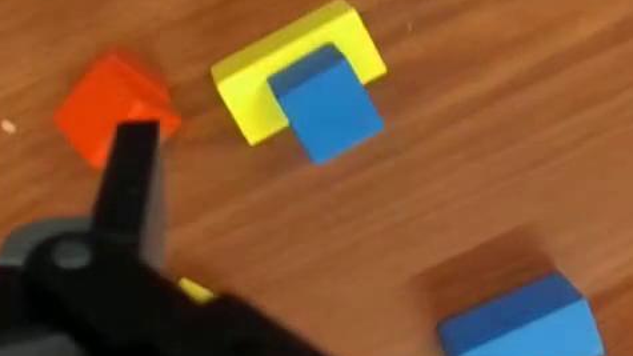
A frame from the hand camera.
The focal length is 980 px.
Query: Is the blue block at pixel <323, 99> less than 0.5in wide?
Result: No
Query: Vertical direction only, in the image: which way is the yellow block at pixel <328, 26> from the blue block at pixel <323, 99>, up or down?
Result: up
